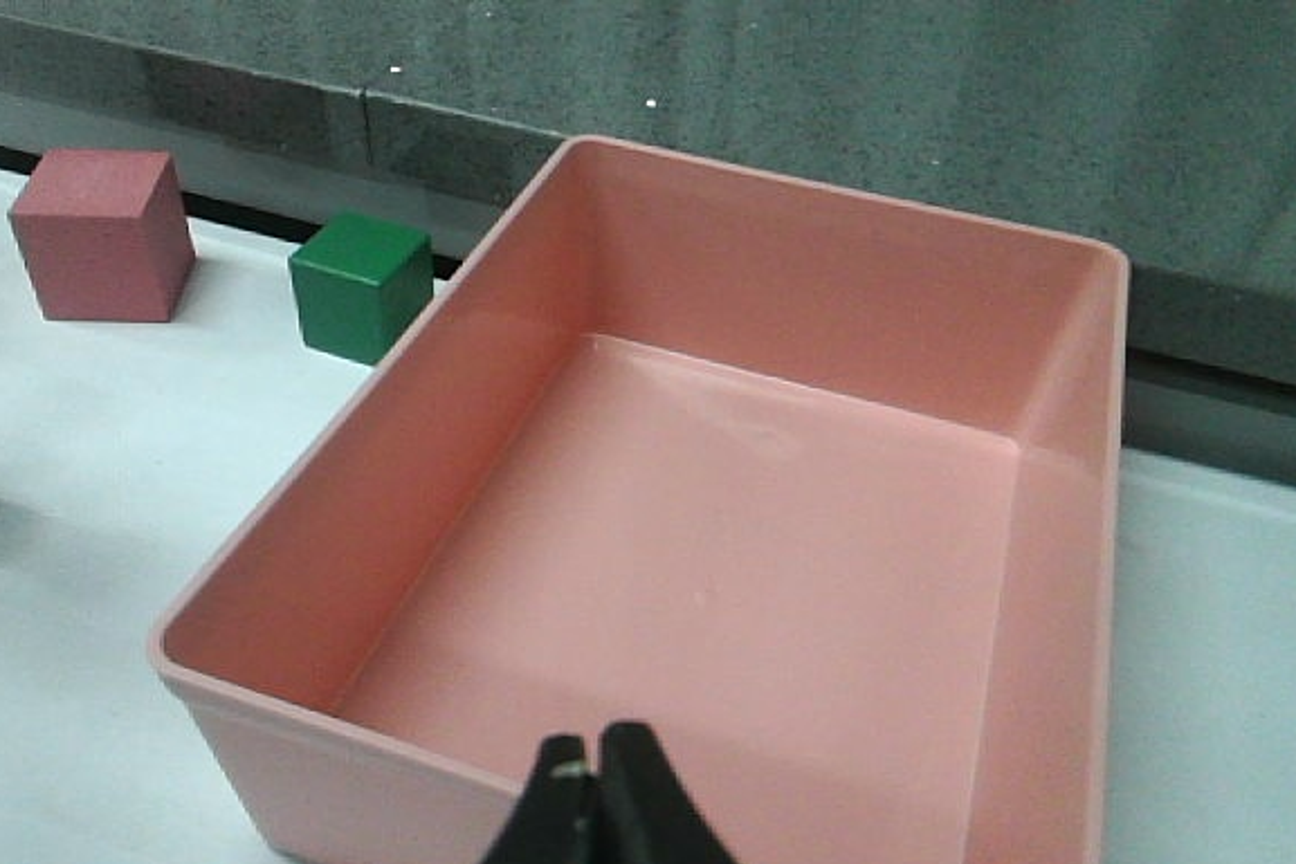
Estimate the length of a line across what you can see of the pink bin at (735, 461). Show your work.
Real size ≈ 23.9 cm
Edge pixels: (274, 489), (1105, 662)
Apparent size = √((1105 − 274)² + (662 − 489)²) = 849 px
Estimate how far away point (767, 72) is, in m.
0.569
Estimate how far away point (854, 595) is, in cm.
44.2
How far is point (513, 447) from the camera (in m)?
0.492
